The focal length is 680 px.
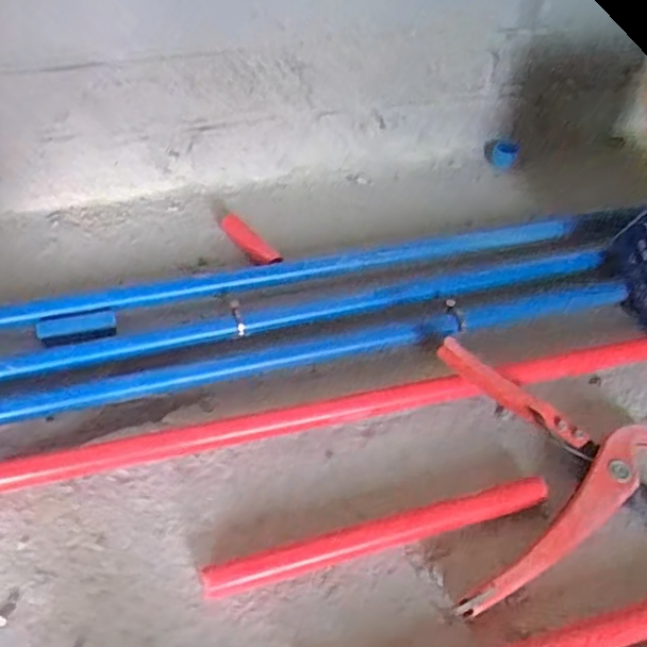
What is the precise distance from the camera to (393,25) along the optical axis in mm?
724

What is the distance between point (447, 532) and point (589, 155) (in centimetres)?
52.2

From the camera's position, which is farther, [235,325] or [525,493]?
[235,325]

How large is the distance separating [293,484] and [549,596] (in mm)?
186

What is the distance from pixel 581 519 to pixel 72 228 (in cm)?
52.3

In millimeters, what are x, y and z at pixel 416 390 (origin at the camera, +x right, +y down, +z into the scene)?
(72, 52, 525)

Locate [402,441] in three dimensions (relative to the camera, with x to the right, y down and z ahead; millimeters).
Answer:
(61, 90, 519)

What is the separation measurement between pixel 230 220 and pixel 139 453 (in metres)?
0.272

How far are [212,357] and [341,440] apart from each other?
12.5 cm

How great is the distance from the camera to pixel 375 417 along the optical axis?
1.706ft

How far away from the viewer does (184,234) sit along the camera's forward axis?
0.675m

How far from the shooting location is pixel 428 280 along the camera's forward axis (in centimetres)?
62.8

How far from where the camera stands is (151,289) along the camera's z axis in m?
0.590

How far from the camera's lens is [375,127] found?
28.33 inches

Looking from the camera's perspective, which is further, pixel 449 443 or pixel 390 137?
pixel 390 137

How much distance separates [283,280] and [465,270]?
0.561ft

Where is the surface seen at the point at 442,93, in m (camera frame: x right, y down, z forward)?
(0.133, -0.258, 0.755)

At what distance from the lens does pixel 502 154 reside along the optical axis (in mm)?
782

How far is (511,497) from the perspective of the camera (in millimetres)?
467

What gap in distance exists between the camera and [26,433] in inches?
20.67

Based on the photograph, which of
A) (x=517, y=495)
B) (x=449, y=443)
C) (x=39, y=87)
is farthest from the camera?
(x=39, y=87)

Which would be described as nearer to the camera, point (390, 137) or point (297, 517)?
point (297, 517)

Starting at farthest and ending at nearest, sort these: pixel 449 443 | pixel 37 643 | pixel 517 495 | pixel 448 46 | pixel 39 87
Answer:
pixel 448 46, pixel 39 87, pixel 449 443, pixel 517 495, pixel 37 643
